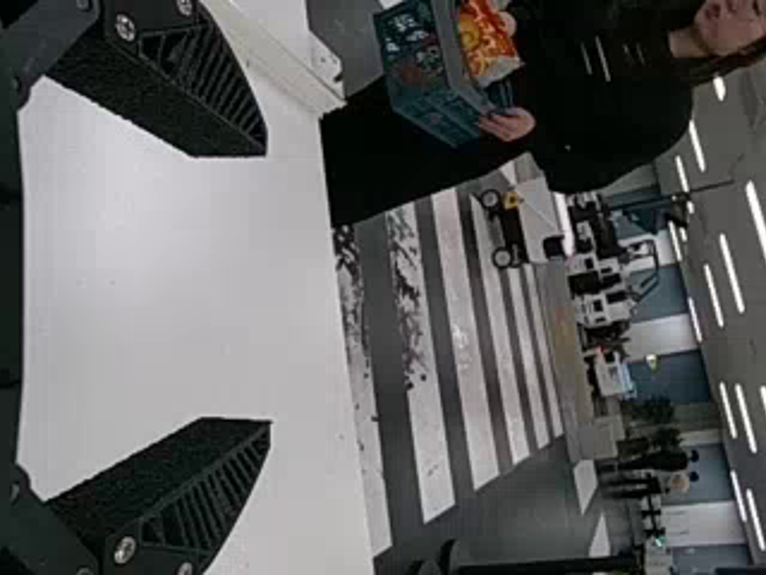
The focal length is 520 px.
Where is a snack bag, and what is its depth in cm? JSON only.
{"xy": [489, 51], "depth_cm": 103.5}
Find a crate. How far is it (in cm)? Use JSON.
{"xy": [436, 97], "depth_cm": 102.4}
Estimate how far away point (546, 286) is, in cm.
699.3
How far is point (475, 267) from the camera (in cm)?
414.1
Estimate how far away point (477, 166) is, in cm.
132.6
